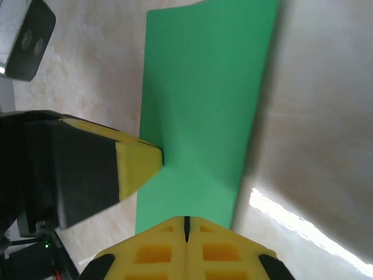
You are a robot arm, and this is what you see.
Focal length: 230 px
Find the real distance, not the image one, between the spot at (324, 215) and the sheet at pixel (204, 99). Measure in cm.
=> 7.9 centimeters
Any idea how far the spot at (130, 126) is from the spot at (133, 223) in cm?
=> 8.8 centimeters
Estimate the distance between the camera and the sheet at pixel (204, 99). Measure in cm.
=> 12.7 centimeters
